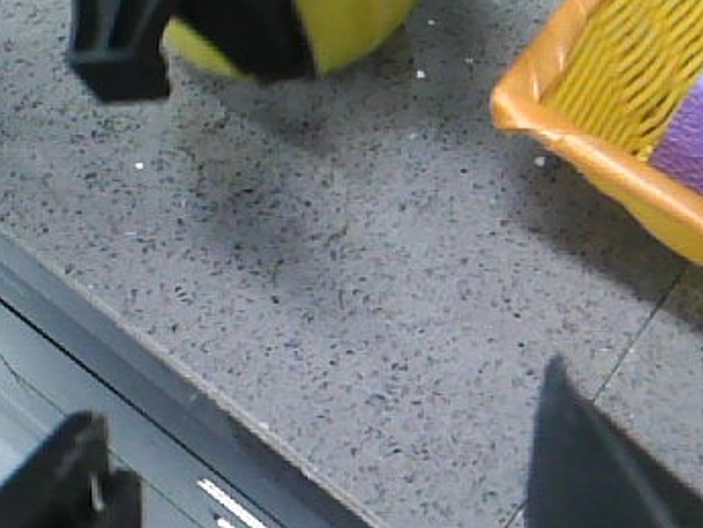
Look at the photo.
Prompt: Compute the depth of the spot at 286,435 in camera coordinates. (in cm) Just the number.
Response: 31.7

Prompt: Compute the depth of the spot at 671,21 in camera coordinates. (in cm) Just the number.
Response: 34.8

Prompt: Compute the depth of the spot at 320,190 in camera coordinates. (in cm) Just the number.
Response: 36.1

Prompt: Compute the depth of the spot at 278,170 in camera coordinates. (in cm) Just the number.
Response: 36.5

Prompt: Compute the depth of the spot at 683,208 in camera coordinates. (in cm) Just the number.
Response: 27.4

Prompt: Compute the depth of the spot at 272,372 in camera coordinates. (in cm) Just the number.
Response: 32.7

